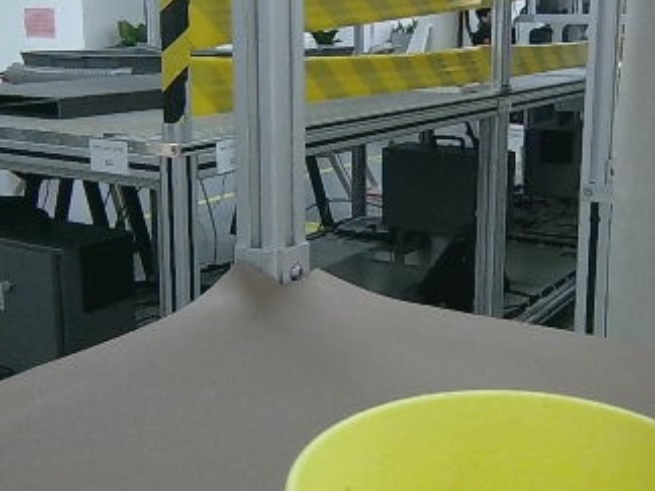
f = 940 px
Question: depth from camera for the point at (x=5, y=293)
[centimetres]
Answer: 218.6cm

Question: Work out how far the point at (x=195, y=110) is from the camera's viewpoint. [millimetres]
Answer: 1482mm

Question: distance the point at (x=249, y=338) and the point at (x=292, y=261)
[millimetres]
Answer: 75mm

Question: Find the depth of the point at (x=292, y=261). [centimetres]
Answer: 57.0cm

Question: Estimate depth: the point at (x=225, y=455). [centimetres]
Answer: 38.6cm

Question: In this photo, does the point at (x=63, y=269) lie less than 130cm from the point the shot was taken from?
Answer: no

